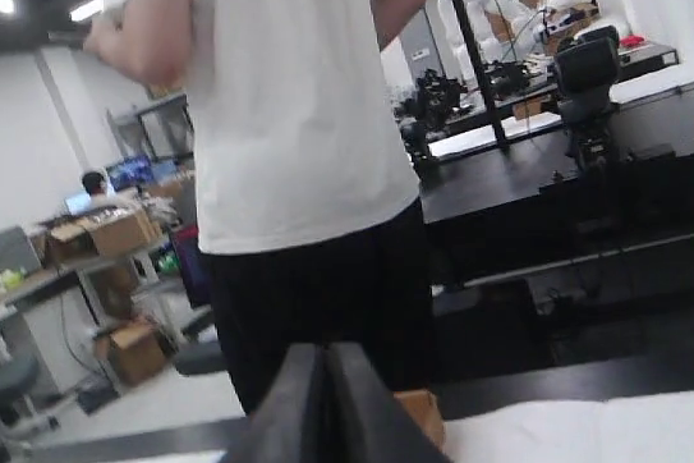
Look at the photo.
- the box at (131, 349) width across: 11 in
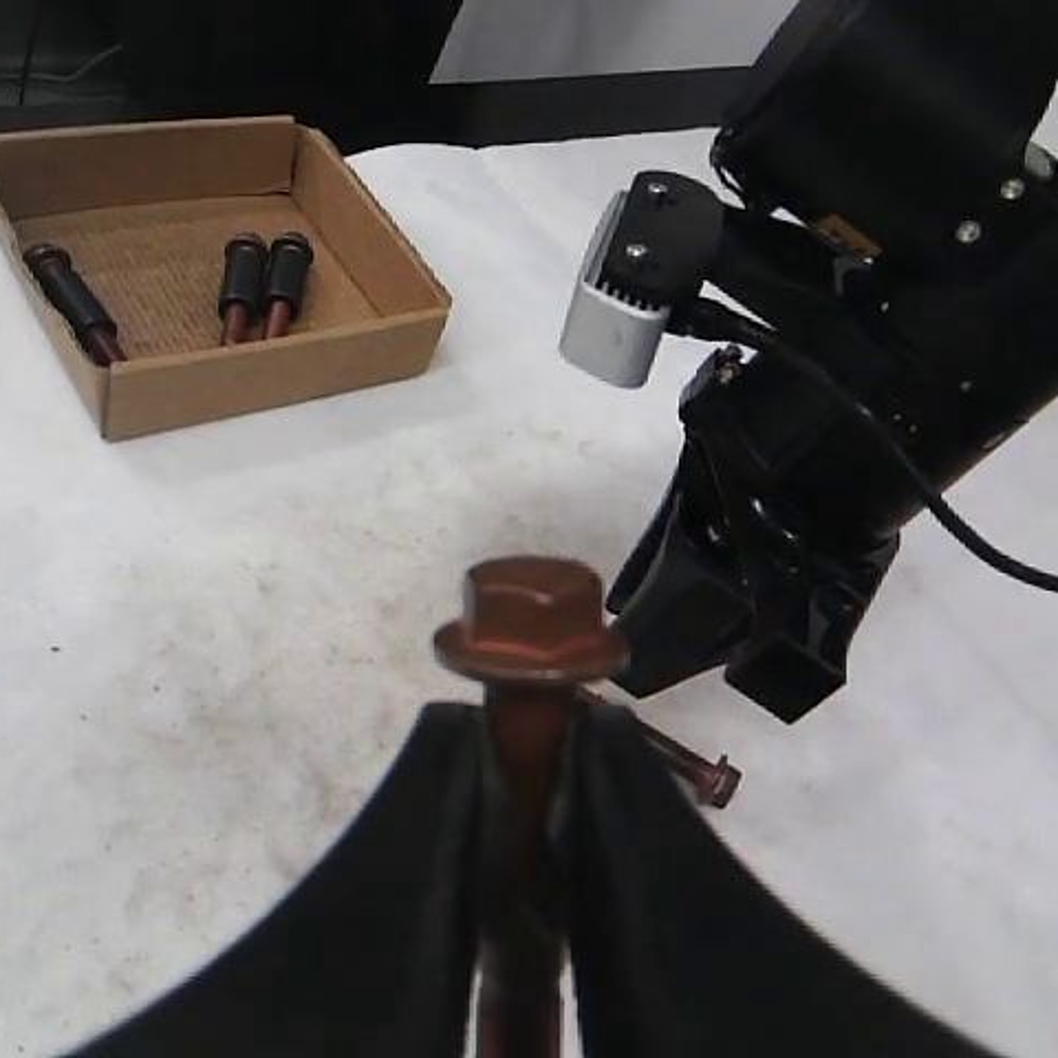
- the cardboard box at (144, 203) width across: 7 in
